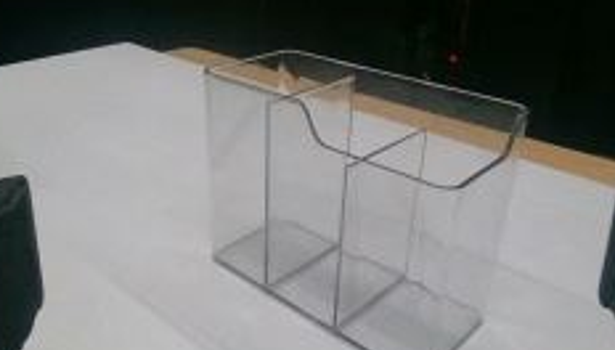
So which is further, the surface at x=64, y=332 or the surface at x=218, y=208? surface at x=218, y=208
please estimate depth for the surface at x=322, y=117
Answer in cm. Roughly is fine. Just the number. 27
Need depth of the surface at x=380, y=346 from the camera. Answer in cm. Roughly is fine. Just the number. 24
